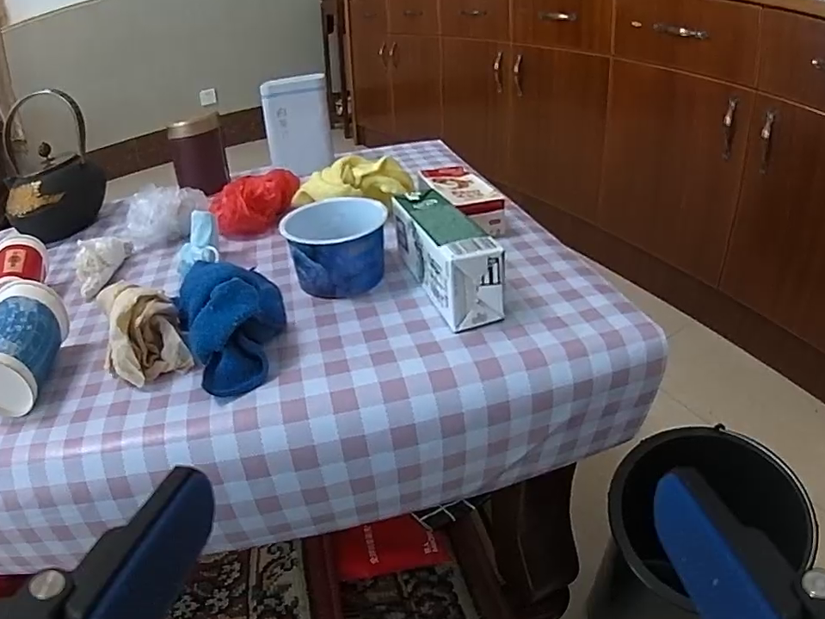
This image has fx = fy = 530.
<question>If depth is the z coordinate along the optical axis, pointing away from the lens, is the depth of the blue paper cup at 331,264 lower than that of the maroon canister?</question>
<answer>yes</answer>
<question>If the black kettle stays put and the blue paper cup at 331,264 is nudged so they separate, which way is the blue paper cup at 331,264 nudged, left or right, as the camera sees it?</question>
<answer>right</answer>
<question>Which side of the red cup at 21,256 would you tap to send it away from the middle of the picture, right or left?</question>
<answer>right</answer>
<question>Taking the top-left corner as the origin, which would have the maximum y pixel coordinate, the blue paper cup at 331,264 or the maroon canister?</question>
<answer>the blue paper cup</answer>
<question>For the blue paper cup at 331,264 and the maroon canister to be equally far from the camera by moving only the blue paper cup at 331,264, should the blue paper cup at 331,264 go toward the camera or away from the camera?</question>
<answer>away from the camera</answer>
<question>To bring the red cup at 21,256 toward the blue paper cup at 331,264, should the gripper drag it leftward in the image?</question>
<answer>no</answer>
